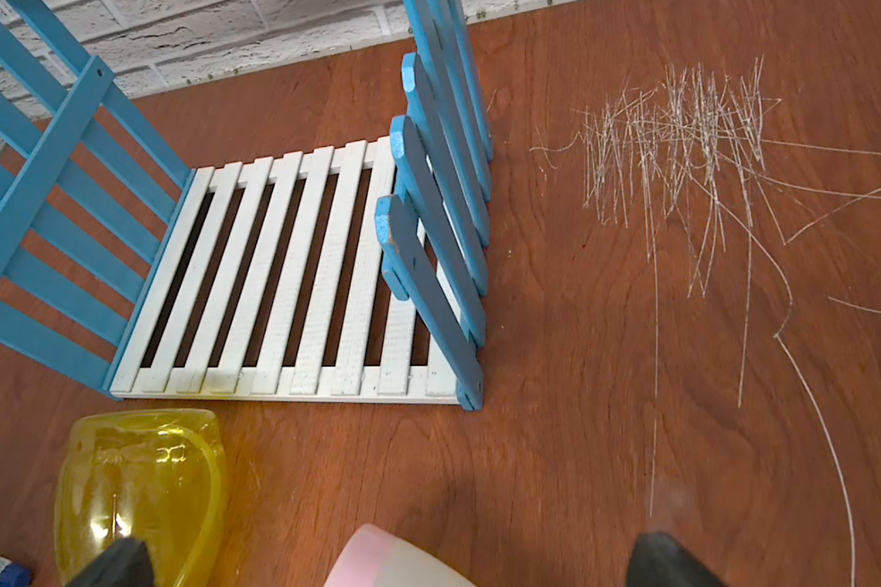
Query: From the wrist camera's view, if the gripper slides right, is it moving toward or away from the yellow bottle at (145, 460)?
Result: Away from
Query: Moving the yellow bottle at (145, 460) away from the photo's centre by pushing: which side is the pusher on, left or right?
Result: Right
